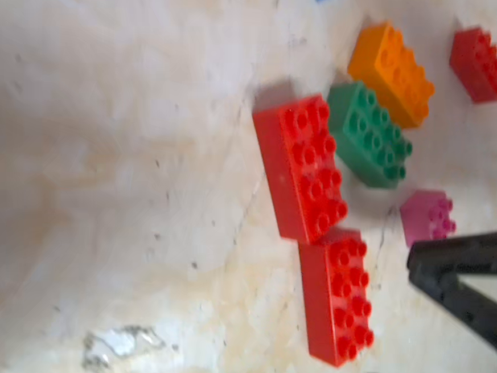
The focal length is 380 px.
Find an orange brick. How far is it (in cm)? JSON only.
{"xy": [381, 65], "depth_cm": 22.3}
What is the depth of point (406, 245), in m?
0.281
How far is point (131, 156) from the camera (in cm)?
14.9
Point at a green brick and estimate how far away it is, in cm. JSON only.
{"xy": [374, 148], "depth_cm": 21.3}
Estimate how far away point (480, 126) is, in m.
0.364
